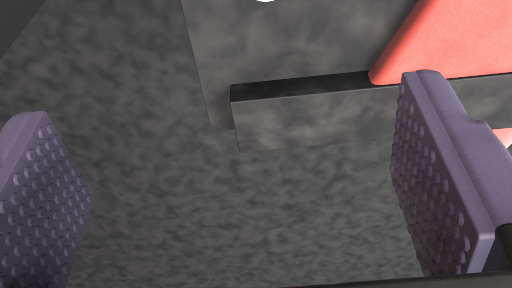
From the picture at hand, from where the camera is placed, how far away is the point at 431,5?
1.611 feet

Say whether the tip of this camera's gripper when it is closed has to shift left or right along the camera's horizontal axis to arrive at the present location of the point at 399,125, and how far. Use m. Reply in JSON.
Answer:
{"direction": "right", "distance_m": 0.047}

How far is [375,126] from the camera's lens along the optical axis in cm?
59.7

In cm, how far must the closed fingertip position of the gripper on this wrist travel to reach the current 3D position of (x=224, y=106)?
49.4

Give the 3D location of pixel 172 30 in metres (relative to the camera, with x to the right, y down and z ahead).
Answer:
(-0.216, -0.293, 1.156)

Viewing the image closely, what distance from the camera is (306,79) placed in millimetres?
585

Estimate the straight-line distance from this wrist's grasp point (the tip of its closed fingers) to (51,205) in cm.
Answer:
5.1

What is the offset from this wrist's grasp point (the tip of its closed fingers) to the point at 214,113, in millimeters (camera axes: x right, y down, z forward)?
(-51, -43, 498)

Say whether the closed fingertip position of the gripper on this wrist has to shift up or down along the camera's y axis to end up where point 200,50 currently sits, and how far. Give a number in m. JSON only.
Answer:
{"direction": "up", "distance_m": 0.117}

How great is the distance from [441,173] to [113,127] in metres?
1.367

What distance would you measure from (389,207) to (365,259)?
0.339m

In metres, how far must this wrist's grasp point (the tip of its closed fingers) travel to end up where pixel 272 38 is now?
0.441

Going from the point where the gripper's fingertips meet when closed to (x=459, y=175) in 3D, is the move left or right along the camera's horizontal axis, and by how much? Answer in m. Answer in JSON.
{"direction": "right", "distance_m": 0.047}

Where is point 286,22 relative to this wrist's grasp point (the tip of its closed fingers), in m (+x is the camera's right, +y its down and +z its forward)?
(0.044, -0.146, 0.406)

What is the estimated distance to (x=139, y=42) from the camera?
1.178 m

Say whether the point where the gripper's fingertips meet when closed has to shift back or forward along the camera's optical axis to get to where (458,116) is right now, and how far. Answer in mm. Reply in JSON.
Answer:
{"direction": "back", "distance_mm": 32}

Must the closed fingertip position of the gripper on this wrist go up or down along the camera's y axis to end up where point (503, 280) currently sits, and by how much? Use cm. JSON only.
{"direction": "down", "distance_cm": 2.0}

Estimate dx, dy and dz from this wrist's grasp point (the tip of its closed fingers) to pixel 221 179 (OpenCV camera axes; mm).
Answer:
(-111, 122, 1404)

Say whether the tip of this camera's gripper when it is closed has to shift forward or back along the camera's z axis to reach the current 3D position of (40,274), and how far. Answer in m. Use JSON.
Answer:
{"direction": "back", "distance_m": 0.020}

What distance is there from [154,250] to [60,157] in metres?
1.774
